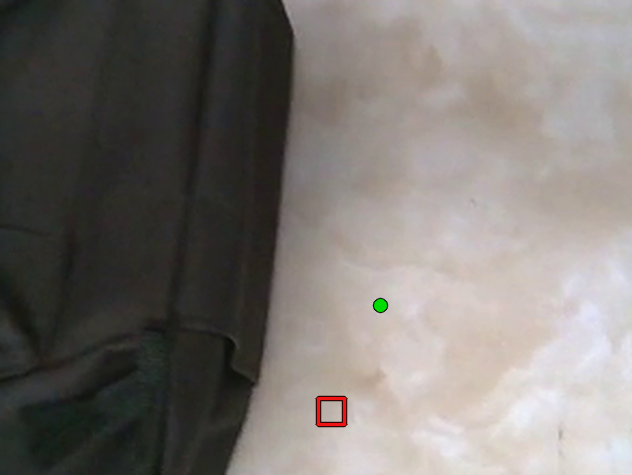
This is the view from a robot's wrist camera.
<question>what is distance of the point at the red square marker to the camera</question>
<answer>33.9 centimetres</answer>
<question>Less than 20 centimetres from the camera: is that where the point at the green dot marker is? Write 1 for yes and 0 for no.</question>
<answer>0</answer>
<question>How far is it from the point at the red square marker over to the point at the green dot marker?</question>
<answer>4.7 centimetres</answer>
